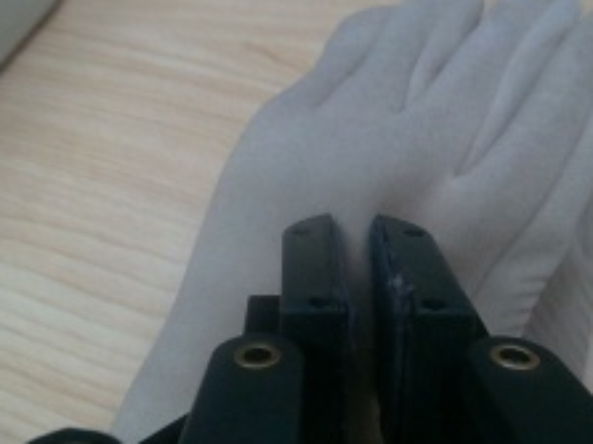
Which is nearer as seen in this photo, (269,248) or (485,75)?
(269,248)

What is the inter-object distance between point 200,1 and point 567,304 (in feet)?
0.652

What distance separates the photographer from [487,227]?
12.3 centimetres

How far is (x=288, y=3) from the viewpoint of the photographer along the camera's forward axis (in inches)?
9.57

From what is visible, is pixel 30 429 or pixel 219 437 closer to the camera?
pixel 219 437

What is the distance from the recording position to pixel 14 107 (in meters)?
0.238

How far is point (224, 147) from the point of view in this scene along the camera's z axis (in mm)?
204

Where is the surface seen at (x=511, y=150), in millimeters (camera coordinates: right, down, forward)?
(50, -17, 134)

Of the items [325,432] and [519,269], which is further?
[519,269]

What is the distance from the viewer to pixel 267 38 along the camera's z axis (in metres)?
0.233

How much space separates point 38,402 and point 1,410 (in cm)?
1.1

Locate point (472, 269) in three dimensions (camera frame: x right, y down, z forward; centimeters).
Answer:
(3.7, 1.0, 12.0)

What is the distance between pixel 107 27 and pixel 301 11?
88 millimetres

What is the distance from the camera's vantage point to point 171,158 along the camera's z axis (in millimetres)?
205

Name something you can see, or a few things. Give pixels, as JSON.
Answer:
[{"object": "tan glove", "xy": [437, 134]}]

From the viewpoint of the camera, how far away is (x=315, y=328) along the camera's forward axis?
0.243 ft

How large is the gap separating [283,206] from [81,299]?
0.097 m

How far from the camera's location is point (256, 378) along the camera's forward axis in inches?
2.62
